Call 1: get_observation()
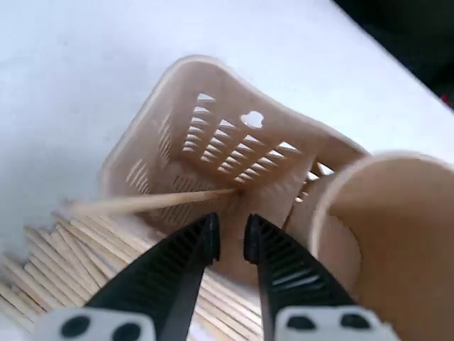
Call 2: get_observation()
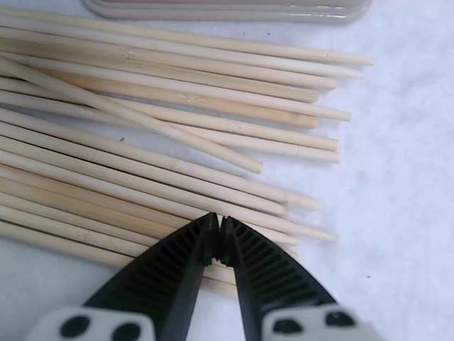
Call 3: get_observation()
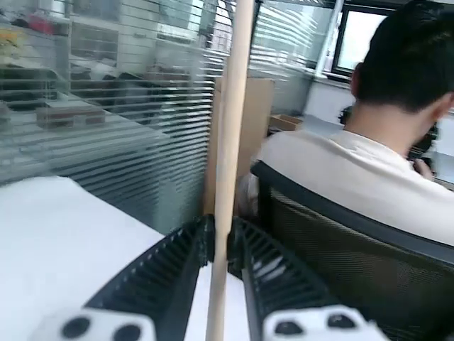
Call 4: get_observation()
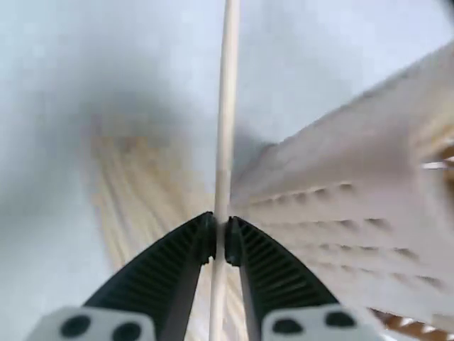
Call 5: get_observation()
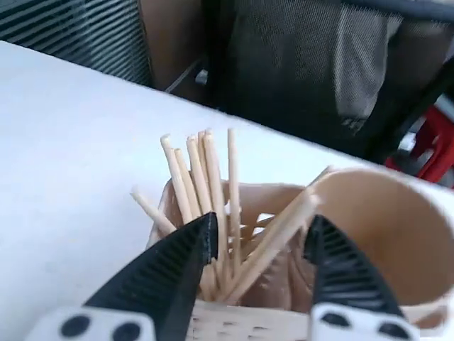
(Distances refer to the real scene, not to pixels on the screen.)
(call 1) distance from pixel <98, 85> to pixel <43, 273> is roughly 16.0 centimetres
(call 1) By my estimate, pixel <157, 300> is 8.5 centimetres from the camera.
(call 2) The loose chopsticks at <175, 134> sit 15.6 centimetres from the camera.
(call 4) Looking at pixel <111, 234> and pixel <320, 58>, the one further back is pixel <320, 58>.
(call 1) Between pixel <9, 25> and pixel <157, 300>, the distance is 30.8 centimetres.
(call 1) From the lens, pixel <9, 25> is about 27.8 centimetres away.
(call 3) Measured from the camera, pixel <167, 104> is 111.4 centimetres away.
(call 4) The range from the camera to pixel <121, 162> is 22.3 centimetres.
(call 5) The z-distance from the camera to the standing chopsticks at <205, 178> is 18.4 centimetres.
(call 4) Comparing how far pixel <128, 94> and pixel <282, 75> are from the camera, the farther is pixel <282, 75>.
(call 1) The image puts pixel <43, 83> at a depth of 27.3 centimetres.
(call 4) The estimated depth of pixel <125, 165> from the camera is 22.3 centimetres.
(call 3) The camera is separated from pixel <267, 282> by 9.3 centimetres.
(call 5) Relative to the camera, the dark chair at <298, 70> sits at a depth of 62.2 centimetres.
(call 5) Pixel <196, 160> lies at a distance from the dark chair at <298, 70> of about 50.3 centimetres.
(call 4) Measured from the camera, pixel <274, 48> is 27.9 centimetres away.
